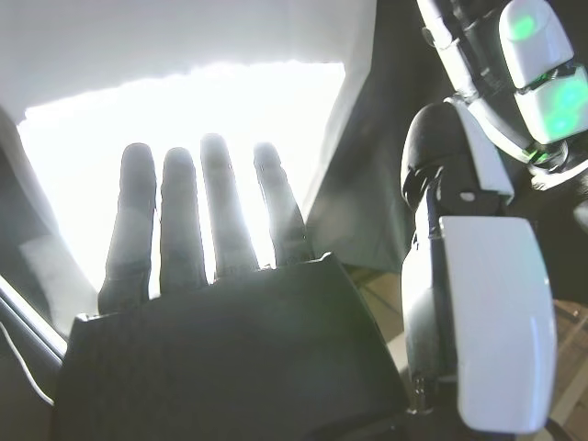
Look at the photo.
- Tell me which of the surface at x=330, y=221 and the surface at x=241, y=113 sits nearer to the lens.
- The surface at x=241, y=113.
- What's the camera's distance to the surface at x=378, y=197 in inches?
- ~24.9 inches.
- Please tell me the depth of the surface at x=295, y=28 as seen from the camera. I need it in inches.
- ~13.7 inches.
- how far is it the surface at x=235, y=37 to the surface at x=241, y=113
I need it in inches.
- ~3.2 inches.
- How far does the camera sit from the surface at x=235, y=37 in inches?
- ~12.3 inches.
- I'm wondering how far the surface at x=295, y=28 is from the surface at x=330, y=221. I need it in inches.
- ~13.9 inches.
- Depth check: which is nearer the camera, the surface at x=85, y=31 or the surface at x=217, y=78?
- The surface at x=85, y=31.
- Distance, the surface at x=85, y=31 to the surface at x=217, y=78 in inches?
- ~4.9 inches.
